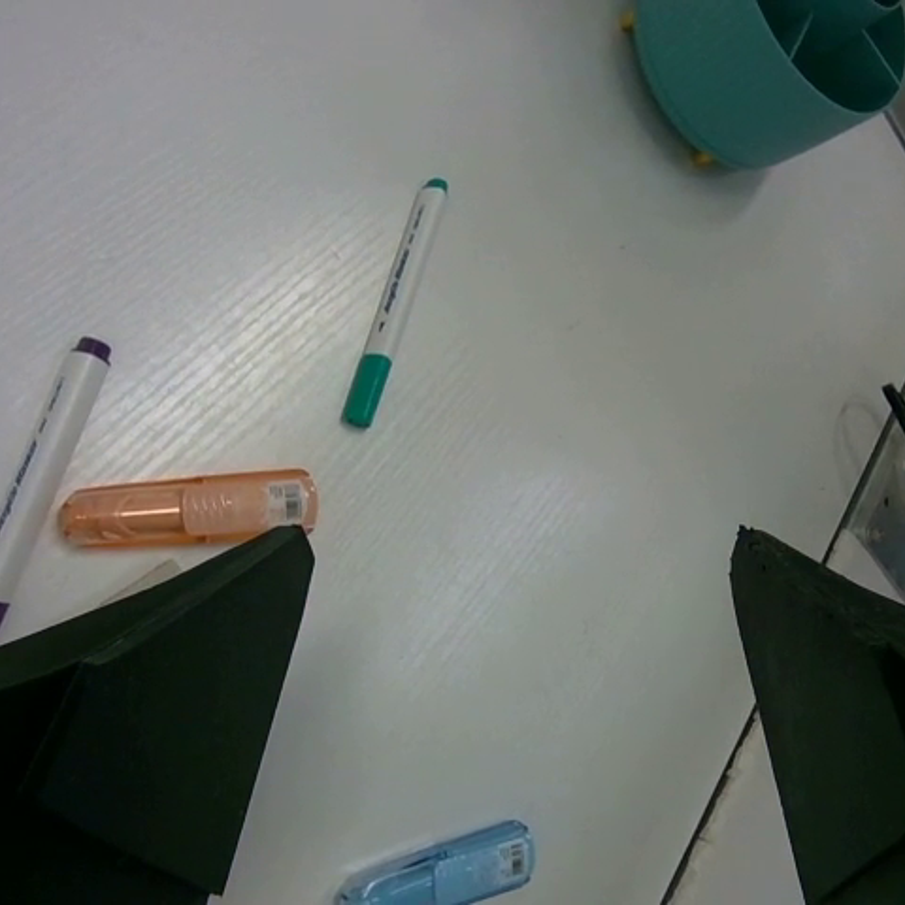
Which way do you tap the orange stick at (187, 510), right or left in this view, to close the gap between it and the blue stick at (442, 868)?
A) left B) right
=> B
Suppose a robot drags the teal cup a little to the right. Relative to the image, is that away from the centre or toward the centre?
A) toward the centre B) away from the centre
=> B
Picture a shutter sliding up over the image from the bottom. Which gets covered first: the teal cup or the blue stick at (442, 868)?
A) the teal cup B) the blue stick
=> B
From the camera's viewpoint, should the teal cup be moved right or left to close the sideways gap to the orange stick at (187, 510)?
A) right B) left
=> B
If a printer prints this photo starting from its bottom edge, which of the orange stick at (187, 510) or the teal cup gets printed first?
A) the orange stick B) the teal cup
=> A
